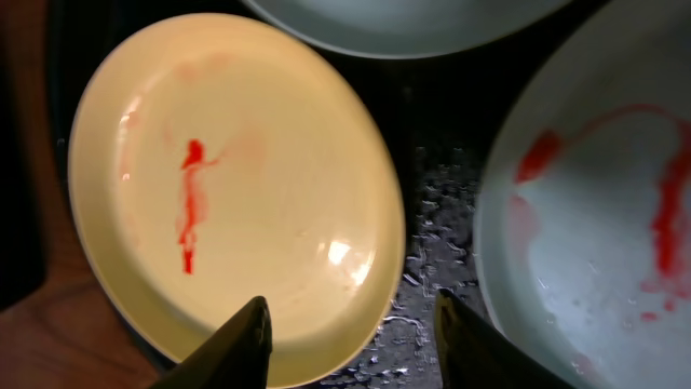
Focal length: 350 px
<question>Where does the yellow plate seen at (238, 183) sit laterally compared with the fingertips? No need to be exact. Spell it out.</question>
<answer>Fifty-three millimetres to the left.</answer>
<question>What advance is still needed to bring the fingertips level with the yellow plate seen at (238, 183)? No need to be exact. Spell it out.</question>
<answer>Ninety millimetres.</answer>
